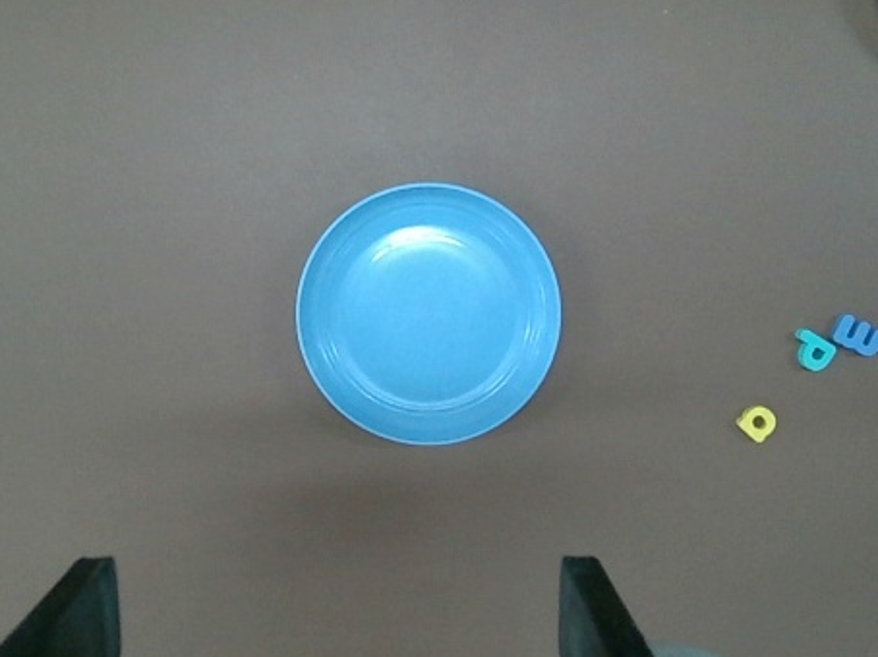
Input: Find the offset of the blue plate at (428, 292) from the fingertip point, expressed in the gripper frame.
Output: right 4.0 cm / up 2.4 cm / forward 41.7 cm
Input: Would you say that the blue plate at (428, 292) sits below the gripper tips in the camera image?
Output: no
